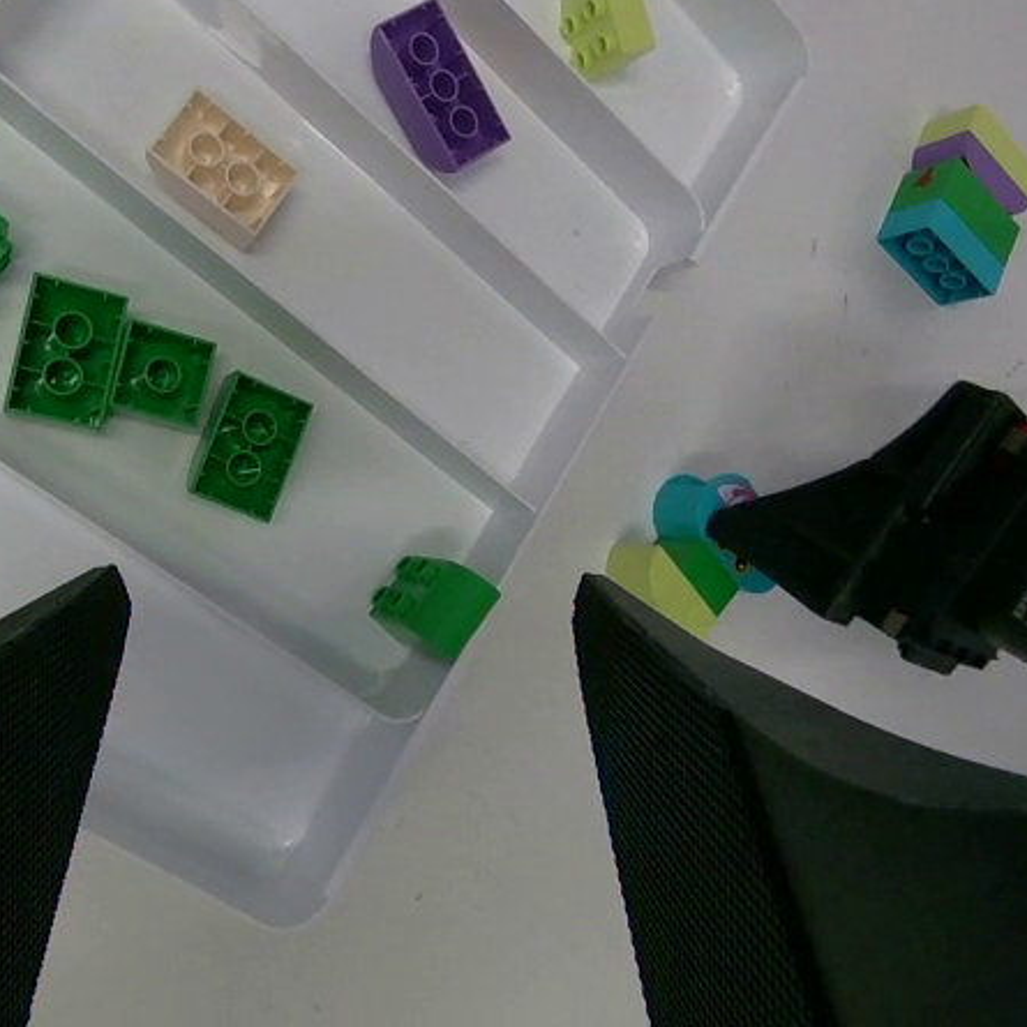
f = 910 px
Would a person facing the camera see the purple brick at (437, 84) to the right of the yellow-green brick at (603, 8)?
yes
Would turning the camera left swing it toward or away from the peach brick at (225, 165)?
toward
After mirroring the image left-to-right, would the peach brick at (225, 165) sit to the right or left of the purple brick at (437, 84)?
right
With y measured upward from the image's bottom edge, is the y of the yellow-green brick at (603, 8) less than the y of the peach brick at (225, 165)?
no
